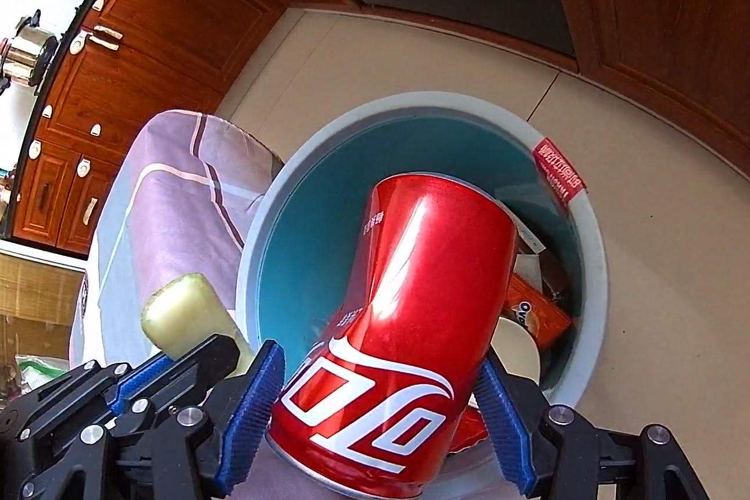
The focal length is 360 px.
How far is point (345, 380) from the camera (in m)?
0.09
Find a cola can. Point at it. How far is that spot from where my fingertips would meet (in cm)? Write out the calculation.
Where the fingertips would meet: at (378, 355), depth: about 12.9 cm
Cola can: at (372, 405), depth: about 8.4 cm
Forward = object depth - fingertip depth = 8.4 - 12.9 = -4.5 cm
Right of the fingertips: about -0.2 cm
Down from the fingertips: about 0.1 cm
Distance = sqrt(forward^2 + right^2 + down^2) = sqrt((-4.5)^2 + (-0.2)^2 + 0.1^2) = 4.5 cm
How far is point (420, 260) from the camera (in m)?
0.09
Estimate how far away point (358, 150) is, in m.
0.24
